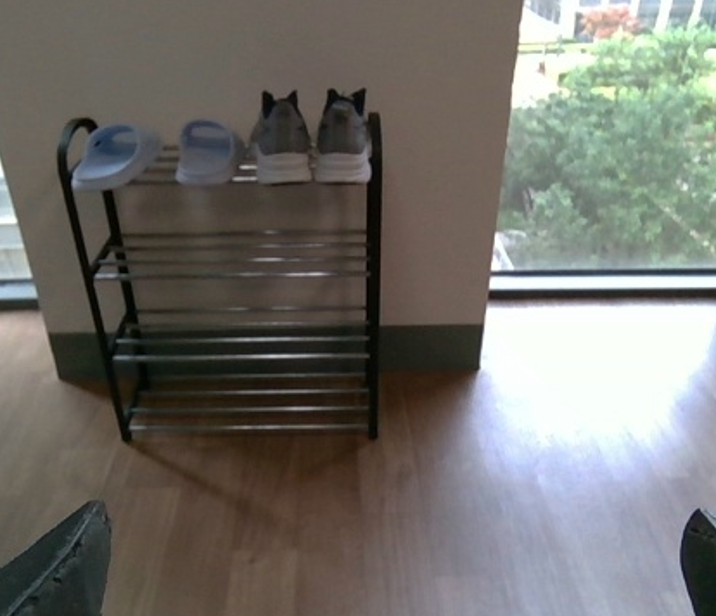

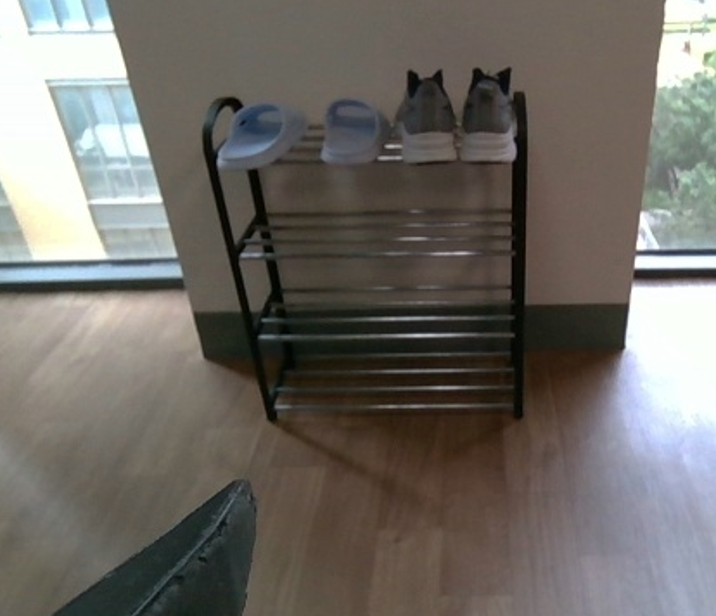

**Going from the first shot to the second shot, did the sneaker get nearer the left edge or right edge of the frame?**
right edge

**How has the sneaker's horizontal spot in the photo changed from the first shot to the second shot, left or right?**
right

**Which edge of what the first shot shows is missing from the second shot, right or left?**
right

